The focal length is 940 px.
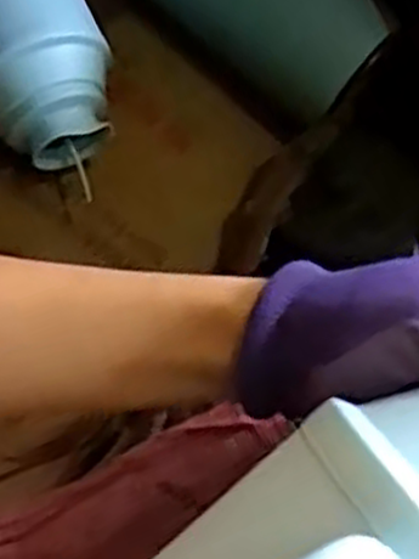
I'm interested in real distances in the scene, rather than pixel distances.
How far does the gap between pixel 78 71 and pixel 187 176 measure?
0.631 ft

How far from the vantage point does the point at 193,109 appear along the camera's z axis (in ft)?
3.284

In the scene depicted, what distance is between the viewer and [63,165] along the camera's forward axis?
3.053ft

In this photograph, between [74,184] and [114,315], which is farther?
[74,184]

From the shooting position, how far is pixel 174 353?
1.235ft

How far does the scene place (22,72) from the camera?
2.751 feet

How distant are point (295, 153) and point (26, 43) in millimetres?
281

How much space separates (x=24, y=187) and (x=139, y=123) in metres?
0.139

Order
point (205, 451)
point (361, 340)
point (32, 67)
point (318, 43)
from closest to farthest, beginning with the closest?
point (361, 340), point (205, 451), point (32, 67), point (318, 43)

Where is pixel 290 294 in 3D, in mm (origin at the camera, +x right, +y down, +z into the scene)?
(32, 6, 364)

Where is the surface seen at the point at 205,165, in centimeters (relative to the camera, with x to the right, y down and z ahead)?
(-0.3, -12.2, 100.8)

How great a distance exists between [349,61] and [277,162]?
5.11 inches

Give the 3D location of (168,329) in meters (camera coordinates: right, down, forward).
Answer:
(-0.016, 0.020, 0.375)

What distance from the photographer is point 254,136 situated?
0.999 meters

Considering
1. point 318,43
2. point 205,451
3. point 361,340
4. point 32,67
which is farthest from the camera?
point 318,43

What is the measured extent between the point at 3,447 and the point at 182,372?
525 mm

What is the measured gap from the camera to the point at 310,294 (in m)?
0.363

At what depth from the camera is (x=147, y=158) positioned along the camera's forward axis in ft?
3.328

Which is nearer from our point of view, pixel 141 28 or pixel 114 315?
pixel 114 315

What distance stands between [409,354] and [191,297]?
90 mm

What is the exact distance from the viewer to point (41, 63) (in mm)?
841

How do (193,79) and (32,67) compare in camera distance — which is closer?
(32,67)

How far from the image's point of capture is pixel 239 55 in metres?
0.991
